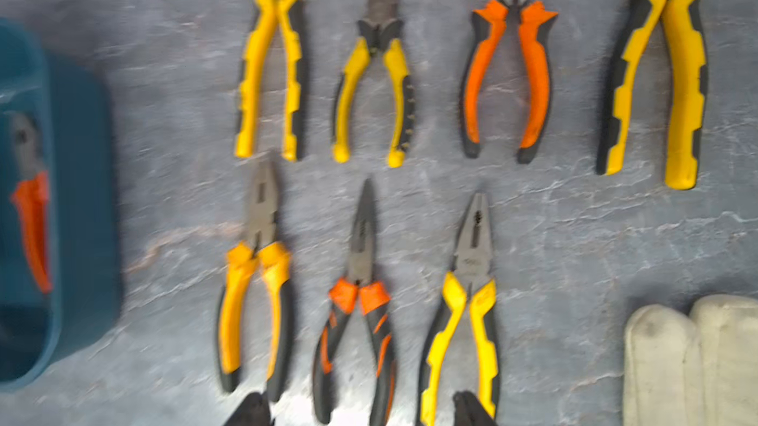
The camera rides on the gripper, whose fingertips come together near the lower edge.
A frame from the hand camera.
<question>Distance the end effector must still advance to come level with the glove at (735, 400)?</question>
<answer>About 8.0cm along the axis.</answer>
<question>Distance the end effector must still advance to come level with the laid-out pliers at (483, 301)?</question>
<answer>About 12.5cm along the axis.</answer>
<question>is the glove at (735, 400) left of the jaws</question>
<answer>No.</answer>
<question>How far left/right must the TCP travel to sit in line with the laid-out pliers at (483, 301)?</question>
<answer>Roughly 8.1cm to the right.</answer>
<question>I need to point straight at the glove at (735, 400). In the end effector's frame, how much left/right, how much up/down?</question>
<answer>You'd move 21.7cm to the right and 9.8cm down.</answer>
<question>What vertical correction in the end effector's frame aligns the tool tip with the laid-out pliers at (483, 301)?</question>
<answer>It's 6.7cm down.</answer>
